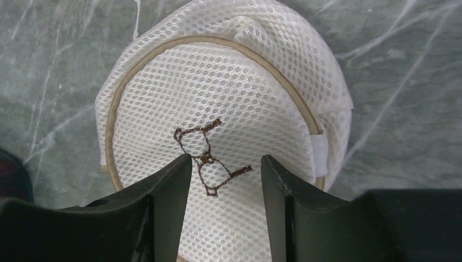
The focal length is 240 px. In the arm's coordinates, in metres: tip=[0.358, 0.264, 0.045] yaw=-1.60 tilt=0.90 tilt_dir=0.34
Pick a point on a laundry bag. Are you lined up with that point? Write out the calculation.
Laundry bag: pixel (223, 91)
Where the gripper would land if it went straight down: (231, 157)
Error right in the image ≈ 0.000 m
Error up in the image ≈ 0.042 m
Image right, in the arm's axes = (cos(yaw), sin(yaw)) = (cos(-1.60), sin(-1.60)) = (-0.029, -1.000)
Image up, in the arm's axes = (-sin(yaw), cos(yaw)) = (1.000, -0.029)
Move = error right × image right + error up × image up = 0.000 × (-0.029, -1.000) + 0.042 × (1.000, -0.029) = (0.042, -0.001) m
New position = tip + move = (0.358, 0.264) + (0.042, -0.001) = (0.400, 0.263) m
Distance to move = √(0.042² + (-0.001)²) = 0.042 m
Lined up (within 0.02 m)? 0.042 ≥ 0.02, so no
